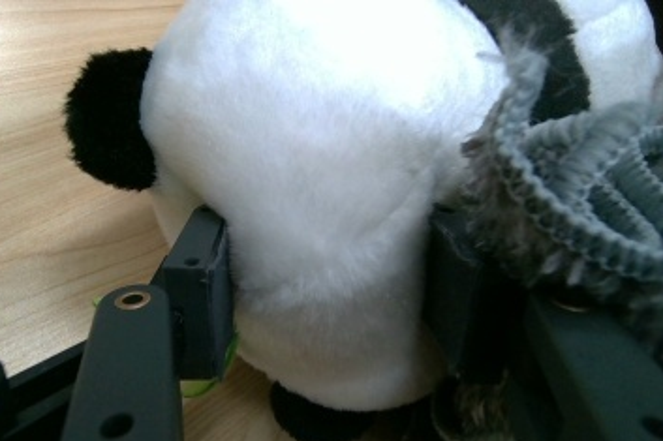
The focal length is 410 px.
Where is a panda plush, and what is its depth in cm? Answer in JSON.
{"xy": [299, 107], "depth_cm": 8.0}
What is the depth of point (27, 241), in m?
0.140
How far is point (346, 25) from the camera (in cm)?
8.1
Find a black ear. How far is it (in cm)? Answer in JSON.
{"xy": [111, 152], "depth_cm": 9.4}
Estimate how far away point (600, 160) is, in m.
0.069
